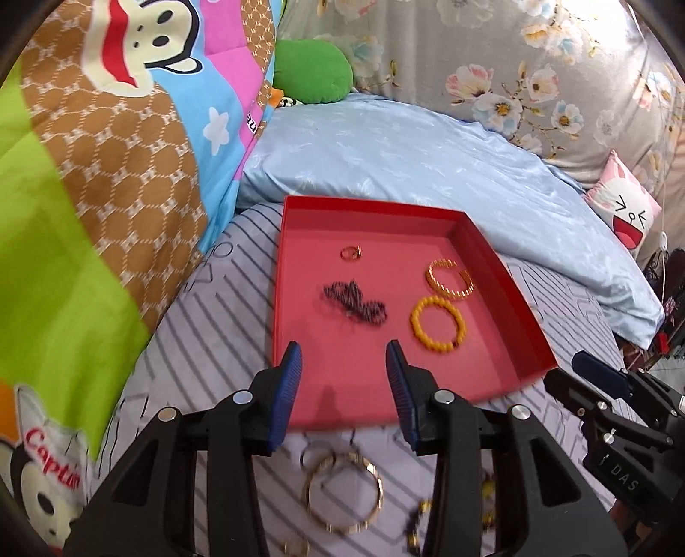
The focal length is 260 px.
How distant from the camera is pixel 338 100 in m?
0.76

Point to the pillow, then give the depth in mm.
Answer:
(428, 163), 467 mm

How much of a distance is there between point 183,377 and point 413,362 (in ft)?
0.65

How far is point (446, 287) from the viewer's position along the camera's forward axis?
288 mm

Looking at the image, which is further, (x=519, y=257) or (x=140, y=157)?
(x=519, y=257)

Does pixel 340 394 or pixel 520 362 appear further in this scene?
pixel 520 362

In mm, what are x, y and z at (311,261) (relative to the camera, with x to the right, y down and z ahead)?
(-33, -19, 287)

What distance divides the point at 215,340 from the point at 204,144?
0.21 meters

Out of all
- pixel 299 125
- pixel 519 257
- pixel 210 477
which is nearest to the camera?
pixel 210 477

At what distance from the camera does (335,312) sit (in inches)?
9.73

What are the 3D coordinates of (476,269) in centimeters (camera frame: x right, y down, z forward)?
(17.0, -1.2, 30.2)

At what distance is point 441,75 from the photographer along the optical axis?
0.73 m

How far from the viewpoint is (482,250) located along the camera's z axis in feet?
0.96

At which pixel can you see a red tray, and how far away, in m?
(505, 274), 0.253 m

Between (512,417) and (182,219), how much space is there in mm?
290

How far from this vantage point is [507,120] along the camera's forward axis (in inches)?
31.47

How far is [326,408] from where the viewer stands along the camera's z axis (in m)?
0.18

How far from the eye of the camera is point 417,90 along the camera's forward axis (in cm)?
81.6

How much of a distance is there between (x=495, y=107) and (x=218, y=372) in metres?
1.21
